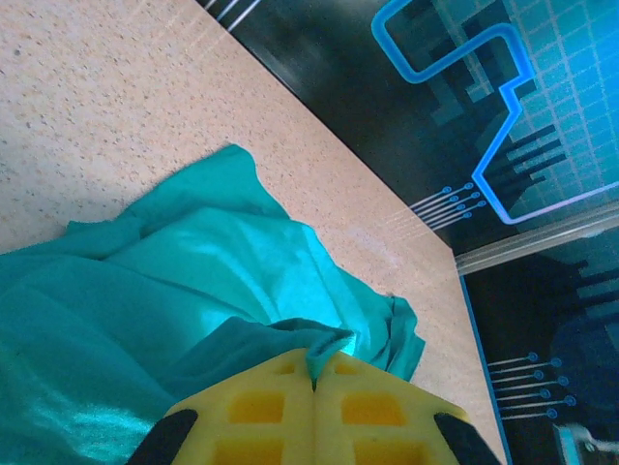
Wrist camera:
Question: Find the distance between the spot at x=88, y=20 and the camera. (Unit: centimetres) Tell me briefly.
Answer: From the viewpoint of this photo, the spot at x=88, y=20 is 31 cm away.

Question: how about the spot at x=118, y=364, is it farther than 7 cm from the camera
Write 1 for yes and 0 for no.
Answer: 1

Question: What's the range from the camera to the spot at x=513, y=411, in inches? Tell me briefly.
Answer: The depth of the spot at x=513, y=411 is 30 in.

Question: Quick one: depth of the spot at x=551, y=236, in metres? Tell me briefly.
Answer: The estimated depth of the spot at x=551, y=236 from the camera is 0.86 m.

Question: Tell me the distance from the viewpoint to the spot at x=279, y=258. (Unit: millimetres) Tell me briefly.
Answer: The distance from the camera to the spot at x=279, y=258 is 323 mm.

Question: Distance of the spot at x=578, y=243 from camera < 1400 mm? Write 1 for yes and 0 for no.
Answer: 1

